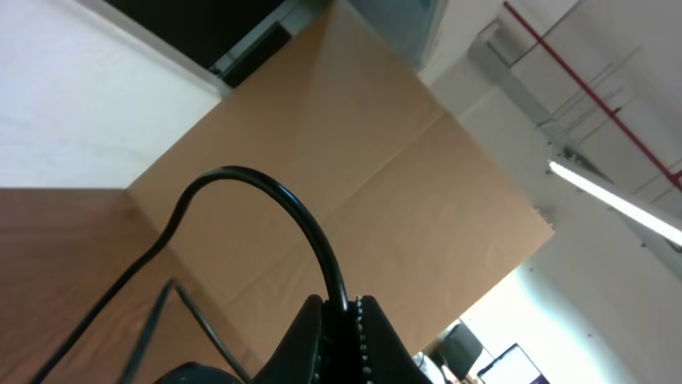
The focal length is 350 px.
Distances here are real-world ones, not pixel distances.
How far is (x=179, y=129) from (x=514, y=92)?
2.722 m

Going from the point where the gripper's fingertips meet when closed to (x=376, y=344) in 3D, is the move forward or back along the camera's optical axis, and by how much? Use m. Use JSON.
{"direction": "back", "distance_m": 0.028}

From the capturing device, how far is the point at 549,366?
315.0 cm

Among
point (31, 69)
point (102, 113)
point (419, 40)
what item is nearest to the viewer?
point (31, 69)

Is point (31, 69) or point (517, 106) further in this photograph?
point (517, 106)

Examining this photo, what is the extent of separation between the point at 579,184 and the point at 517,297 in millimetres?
1144

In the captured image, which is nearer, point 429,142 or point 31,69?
point 31,69

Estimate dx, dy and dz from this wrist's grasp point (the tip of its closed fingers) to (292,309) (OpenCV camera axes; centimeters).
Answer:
(-12.9, 26.4, 78.2)

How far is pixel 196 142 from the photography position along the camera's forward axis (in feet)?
2.939

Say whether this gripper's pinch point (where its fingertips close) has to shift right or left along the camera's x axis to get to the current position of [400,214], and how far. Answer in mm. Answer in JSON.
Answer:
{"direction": "right", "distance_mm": 141}

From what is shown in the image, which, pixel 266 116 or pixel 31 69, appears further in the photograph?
pixel 266 116

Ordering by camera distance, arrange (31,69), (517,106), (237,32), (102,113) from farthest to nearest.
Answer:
1. (517,106)
2. (237,32)
3. (102,113)
4. (31,69)

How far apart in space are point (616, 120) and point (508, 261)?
8.460ft

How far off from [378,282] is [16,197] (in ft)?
2.479

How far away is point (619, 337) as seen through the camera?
3.104m

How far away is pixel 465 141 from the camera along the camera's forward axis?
0.847m

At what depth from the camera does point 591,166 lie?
2.754m

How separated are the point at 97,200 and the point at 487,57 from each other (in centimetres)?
291.4

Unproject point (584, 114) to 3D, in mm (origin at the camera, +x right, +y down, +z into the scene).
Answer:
(1862, -602, 2652)

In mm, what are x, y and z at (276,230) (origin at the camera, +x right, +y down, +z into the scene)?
(-171, 98, 884)

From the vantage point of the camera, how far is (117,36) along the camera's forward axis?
0.546 m

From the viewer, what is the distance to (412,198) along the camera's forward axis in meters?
0.860

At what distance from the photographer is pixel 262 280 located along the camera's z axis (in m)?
0.883

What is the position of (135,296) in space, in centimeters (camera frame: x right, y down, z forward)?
(-41.9, 20.8, 69.2)

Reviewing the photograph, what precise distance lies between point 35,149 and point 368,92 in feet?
2.222

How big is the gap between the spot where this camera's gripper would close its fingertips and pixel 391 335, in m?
0.027

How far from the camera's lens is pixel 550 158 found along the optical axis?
302.4cm
